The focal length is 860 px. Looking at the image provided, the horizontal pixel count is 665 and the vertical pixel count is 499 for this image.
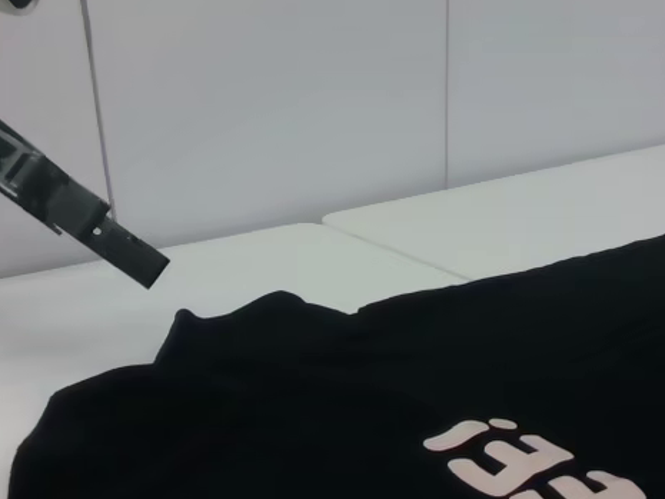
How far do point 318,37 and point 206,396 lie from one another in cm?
48.4

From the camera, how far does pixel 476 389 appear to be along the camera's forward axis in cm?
49.5

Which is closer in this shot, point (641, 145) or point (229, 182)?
point (229, 182)

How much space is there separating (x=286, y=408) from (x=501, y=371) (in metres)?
0.13

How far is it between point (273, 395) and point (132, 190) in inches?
15.14

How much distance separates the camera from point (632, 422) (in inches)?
17.72

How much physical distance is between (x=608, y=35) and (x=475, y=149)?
223mm

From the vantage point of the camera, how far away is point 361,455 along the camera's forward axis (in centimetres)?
43.1

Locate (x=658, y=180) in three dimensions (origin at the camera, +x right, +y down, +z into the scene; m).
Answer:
(0.359, -0.075, 0.977)

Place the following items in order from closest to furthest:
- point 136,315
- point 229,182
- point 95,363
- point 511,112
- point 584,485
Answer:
point 584,485 < point 95,363 < point 136,315 < point 229,182 < point 511,112

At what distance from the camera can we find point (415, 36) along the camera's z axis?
926mm

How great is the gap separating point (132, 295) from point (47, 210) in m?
0.18

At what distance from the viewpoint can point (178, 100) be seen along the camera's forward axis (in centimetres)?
81.5

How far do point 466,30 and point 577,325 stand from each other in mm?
474

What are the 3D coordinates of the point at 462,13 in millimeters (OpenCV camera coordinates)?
(140, -254, 947)

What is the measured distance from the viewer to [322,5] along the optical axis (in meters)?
0.86

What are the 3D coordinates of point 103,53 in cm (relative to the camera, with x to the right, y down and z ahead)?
(-20.3, -17.4, 77.0)

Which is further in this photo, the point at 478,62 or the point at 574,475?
the point at 478,62

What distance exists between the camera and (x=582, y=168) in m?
1.06

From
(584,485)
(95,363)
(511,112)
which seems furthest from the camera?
(511,112)

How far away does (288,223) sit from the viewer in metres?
0.91

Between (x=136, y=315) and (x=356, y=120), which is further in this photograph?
(x=356, y=120)

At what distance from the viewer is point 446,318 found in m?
0.60
